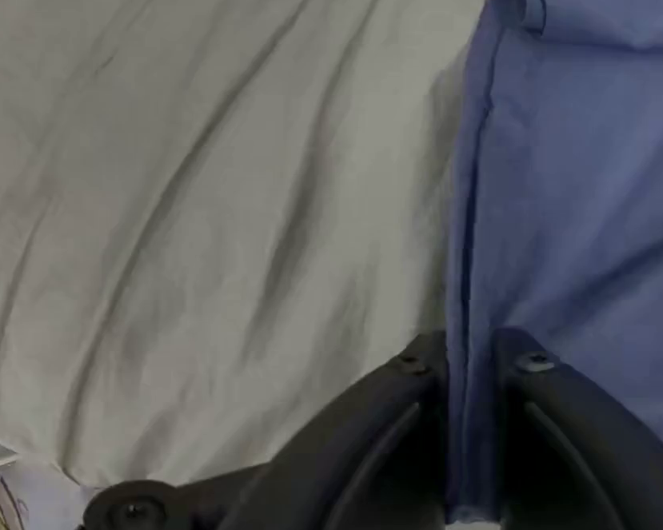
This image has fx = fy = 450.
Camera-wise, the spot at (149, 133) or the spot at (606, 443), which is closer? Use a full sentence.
Of the spot at (149, 133) and the spot at (606, 443), the camera is closer to the spot at (606, 443).
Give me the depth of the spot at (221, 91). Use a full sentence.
From where the picture was taken, the spot at (221, 91) is about 0.174 meters away.
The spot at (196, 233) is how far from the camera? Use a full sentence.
The spot at (196, 233) has a depth from the camera of 0.166 meters.
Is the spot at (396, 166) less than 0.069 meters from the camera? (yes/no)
no
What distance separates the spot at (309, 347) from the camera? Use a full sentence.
Seen from the camera, the spot at (309, 347) lies at a depth of 0.159 meters.
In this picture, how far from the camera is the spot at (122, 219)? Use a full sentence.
Along the camera's viewing axis, the spot at (122, 219) is 0.170 meters out.
